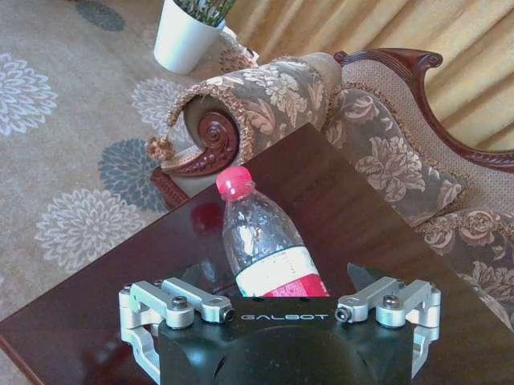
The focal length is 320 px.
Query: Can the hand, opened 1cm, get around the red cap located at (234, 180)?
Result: no
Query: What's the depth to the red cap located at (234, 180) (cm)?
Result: 27.6
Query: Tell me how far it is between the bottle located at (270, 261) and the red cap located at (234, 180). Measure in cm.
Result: 8.1
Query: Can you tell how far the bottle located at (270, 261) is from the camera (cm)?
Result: 23.2
